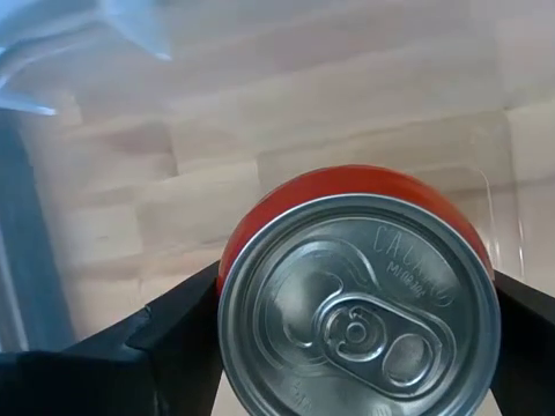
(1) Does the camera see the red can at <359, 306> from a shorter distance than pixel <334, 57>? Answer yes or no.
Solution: Yes
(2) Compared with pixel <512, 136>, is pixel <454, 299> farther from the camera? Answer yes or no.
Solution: No
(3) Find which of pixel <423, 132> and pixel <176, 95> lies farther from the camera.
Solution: pixel <176, 95>
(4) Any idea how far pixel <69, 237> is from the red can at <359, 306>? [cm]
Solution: 23.8
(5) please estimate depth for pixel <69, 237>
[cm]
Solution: 26.1
